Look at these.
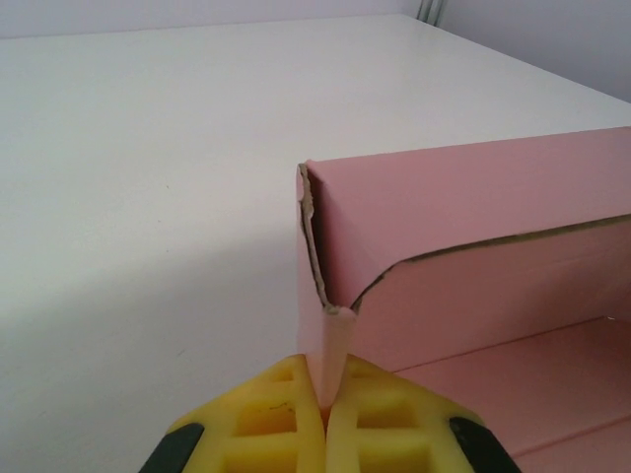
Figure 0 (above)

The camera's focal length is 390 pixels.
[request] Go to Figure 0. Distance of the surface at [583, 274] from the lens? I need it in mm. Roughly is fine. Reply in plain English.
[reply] Around 148 mm.
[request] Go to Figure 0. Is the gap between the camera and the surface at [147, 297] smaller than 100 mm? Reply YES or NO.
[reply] NO
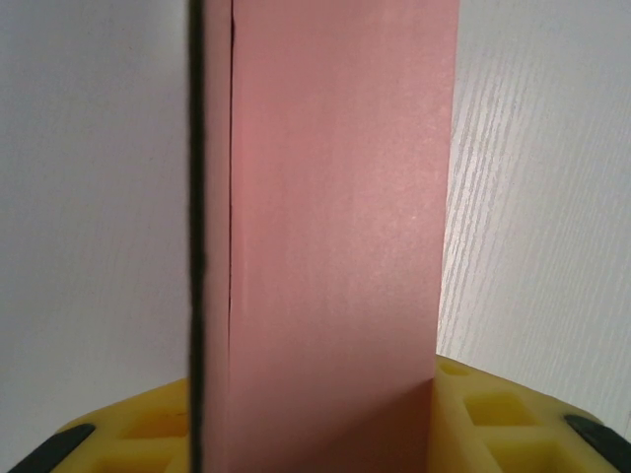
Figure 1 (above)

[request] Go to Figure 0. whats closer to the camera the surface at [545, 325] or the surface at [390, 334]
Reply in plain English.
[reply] Going with the surface at [390, 334].
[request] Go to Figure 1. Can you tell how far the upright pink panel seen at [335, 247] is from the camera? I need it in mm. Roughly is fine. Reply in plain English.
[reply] Roughly 66 mm.
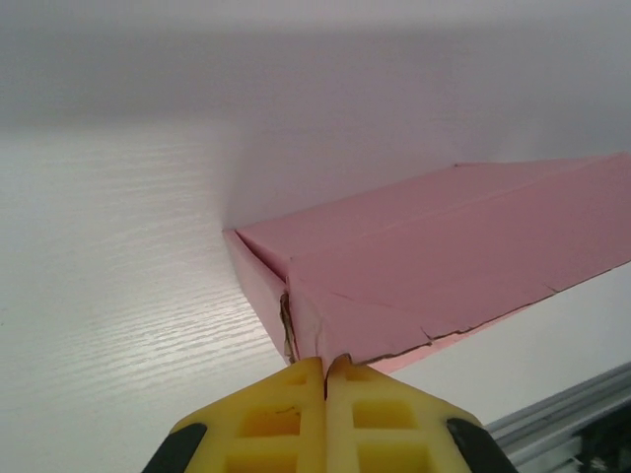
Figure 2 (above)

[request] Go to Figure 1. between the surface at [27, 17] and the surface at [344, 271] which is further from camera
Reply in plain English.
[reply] Looks like the surface at [27, 17].
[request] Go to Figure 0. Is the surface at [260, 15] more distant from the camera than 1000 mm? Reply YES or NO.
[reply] NO
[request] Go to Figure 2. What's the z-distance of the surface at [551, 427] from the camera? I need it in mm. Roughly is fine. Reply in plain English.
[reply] 350 mm or so.
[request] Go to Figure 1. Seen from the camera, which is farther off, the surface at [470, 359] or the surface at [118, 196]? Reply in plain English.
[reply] The surface at [470, 359] is more distant.
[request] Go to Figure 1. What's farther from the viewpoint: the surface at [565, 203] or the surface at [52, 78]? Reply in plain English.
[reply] That would be the surface at [565, 203].
